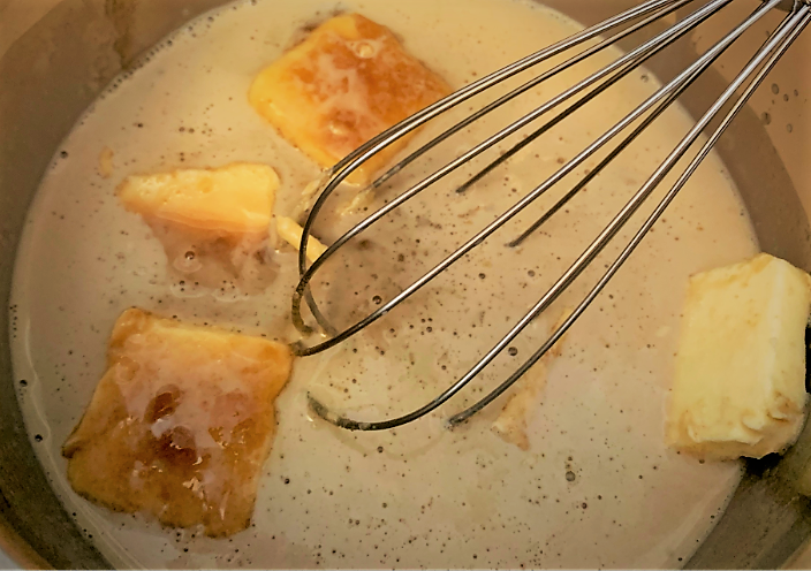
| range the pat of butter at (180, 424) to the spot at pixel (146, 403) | 8 millimetres |
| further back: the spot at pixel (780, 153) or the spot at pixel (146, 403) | the spot at pixel (780, 153) |
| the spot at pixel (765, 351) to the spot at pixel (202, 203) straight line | 122 millimetres |
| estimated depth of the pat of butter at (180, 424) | 198 millimetres |
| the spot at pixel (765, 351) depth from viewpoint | 199 millimetres |
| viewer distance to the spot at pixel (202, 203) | 223 millimetres |
